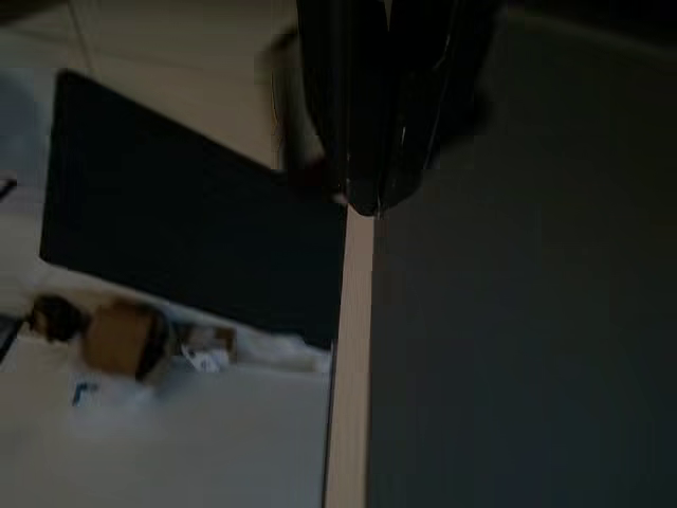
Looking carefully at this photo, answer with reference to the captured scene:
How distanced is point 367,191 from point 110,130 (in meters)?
1.071

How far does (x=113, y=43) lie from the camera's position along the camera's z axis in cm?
84.0

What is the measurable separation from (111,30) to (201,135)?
0.261 m

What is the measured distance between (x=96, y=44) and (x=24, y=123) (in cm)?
29.5

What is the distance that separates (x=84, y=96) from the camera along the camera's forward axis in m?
0.911

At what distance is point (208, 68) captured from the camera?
86.1 cm

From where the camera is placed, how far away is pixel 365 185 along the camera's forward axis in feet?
0.293

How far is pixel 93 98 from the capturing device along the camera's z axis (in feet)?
3.000

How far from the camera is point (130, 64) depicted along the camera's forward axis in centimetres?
86.6

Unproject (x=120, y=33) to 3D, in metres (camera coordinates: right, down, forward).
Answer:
(-0.438, -0.448, 0.825)

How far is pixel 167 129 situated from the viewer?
96.5cm

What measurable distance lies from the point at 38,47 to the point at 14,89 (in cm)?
13.0

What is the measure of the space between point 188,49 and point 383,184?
907 mm

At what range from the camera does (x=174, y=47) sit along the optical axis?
83.6cm

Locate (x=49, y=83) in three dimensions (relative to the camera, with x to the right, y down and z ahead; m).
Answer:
(-0.628, -0.378, 0.894)

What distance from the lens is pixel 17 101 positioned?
925mm

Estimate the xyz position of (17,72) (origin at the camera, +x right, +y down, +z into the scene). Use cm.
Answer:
(-68.6, -39.5, 88.2)
